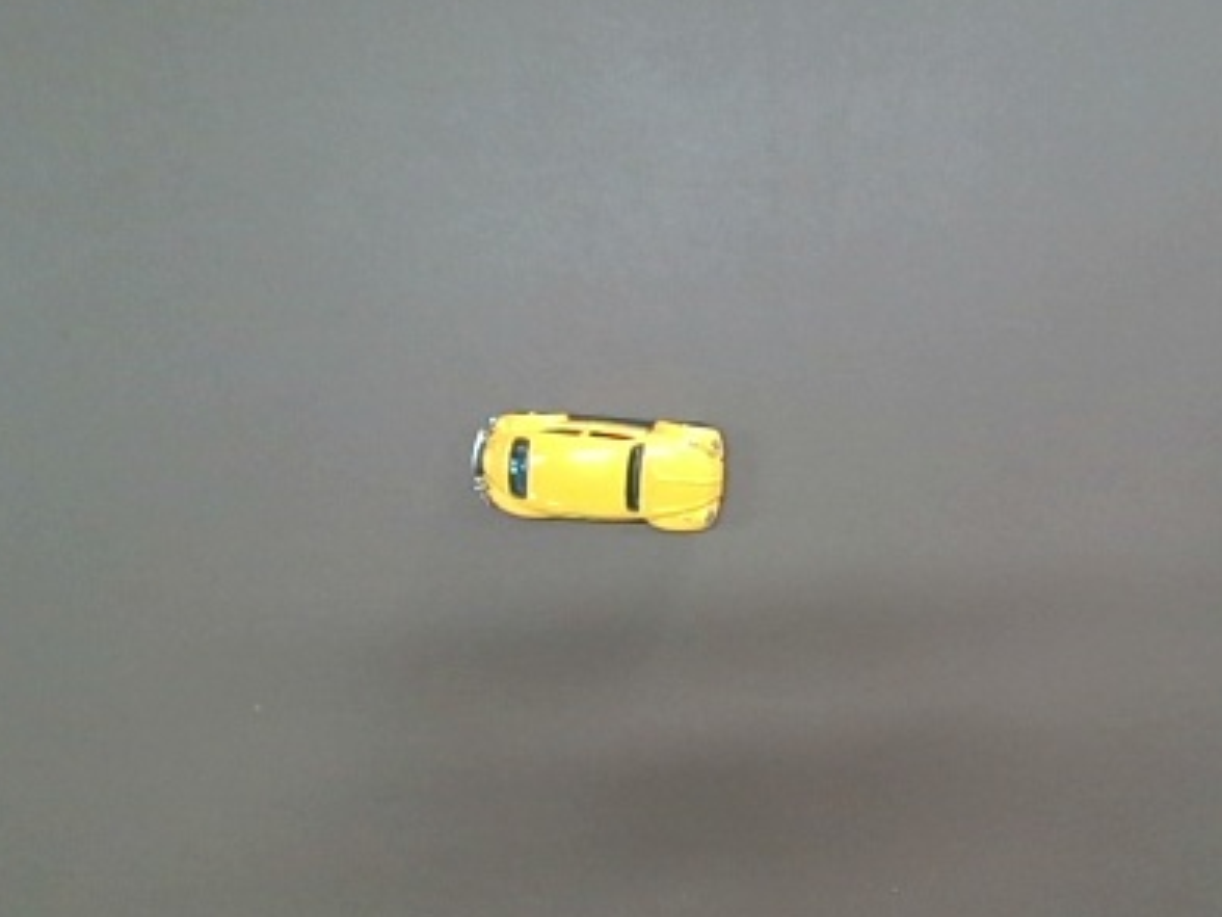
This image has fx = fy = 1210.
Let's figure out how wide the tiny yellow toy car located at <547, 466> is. Approximately 44mm.
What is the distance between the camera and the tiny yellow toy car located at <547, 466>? The depth is 515mm.
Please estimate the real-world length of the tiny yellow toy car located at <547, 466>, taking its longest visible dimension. It's 110mm long.
